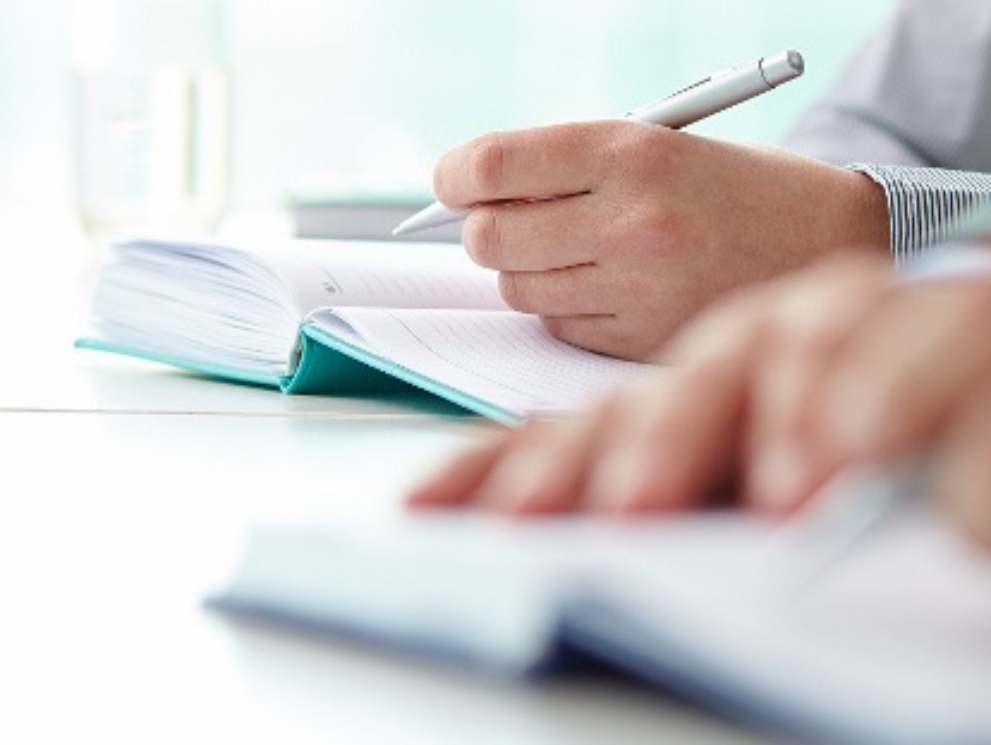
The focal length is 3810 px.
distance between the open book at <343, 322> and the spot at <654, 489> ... 0.36 meters
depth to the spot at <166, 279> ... 1.12 meters
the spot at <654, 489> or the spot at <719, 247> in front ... the spot at <654, 489>
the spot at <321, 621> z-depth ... 0.66 meters
